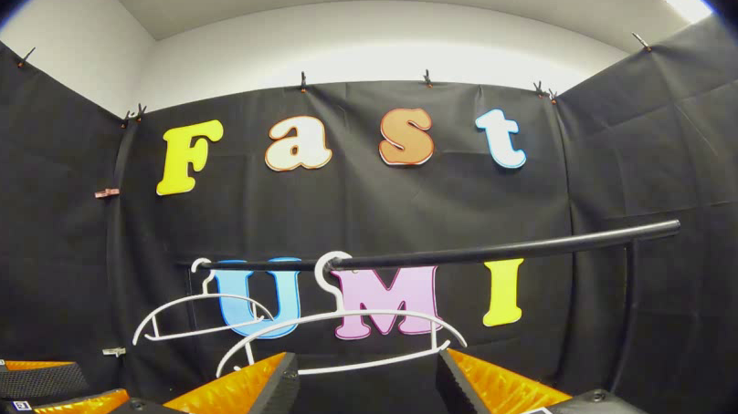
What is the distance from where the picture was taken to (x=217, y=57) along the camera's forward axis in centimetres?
118.7

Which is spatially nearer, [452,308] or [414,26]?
[452,308]

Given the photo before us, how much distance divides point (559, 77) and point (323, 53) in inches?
56.43

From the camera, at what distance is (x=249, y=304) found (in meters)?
0.813

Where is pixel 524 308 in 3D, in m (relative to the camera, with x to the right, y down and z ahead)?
(0.554, 0.399, 0.867)

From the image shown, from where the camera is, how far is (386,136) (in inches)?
39.17

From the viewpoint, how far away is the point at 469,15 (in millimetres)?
1510

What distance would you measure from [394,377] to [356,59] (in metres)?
1.527

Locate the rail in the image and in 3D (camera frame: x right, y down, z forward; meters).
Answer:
(506, 251), at (0.142, 0.050, 0.273)

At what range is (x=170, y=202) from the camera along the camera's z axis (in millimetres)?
843

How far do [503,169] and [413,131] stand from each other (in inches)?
14.95

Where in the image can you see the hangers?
(203, 302)

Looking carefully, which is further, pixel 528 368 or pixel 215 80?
pixel 215 80

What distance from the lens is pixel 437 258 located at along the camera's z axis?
0.306 metres

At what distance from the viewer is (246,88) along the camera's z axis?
1.157m

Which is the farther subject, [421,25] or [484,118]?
[421,25]

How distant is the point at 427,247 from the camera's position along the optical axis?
0.907 m

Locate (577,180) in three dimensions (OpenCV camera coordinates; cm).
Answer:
(90.8, -14.6, 103.2)

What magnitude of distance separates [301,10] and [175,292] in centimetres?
187.8
